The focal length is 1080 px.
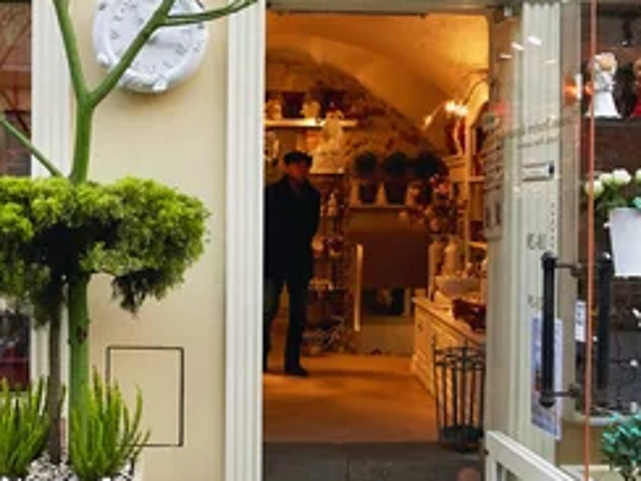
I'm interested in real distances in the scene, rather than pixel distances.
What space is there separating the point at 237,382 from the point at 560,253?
149cm

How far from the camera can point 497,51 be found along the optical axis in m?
5.32

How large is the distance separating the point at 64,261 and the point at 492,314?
7.74 ft

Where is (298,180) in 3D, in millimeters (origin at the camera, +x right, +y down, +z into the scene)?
(-177, -456, 8169)

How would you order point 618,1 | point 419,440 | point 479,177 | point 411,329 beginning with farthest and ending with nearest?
point 411,329 > point 479,177 > point 419,440 > point 618,1

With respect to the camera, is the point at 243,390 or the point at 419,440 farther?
the point at 419,440

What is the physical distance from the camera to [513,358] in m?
5.13

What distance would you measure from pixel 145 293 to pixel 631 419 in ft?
7.30

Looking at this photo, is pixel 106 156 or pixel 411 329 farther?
pixel 411 329

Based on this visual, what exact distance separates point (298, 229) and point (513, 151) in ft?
10.1

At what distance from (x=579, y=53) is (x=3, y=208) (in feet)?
8.15

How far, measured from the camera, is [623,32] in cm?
518

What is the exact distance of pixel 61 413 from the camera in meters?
4.20

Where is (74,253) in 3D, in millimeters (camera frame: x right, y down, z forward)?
(-891, 48, 3838)

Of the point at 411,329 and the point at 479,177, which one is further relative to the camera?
the point at 411,329

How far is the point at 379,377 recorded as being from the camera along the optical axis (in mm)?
8358

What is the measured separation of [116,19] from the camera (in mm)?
4624

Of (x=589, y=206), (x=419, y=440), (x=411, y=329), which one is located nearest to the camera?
(x=589, y=206)

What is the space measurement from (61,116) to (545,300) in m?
2.23

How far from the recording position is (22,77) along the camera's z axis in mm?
4888

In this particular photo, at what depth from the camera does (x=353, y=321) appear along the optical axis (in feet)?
31.3

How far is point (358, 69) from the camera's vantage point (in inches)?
333

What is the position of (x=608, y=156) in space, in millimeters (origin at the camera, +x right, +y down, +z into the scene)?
(1295, -383, 5094)
